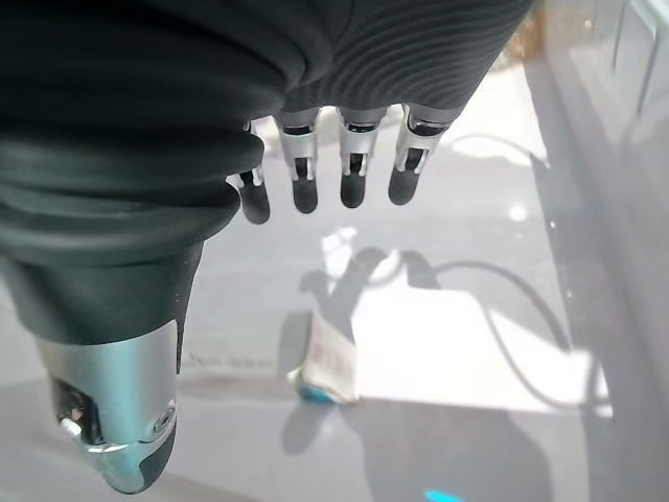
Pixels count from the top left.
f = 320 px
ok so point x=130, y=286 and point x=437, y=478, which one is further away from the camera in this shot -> point x=437, y=478
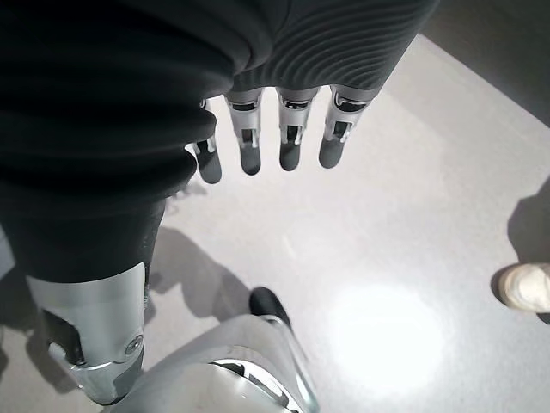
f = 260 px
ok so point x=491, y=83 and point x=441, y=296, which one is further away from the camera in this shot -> point x=491, y=83
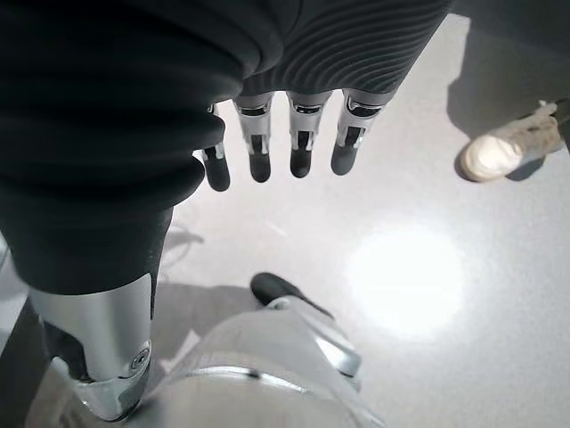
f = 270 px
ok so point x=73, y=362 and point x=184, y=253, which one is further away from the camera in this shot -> point x=184, y=253
